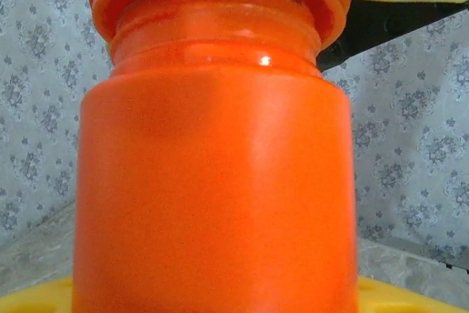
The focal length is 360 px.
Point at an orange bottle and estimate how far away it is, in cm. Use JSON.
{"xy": [215, 207], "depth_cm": 4.8}
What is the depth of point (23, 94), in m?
0.553
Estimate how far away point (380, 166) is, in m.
0.617
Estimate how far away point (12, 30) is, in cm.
51.3
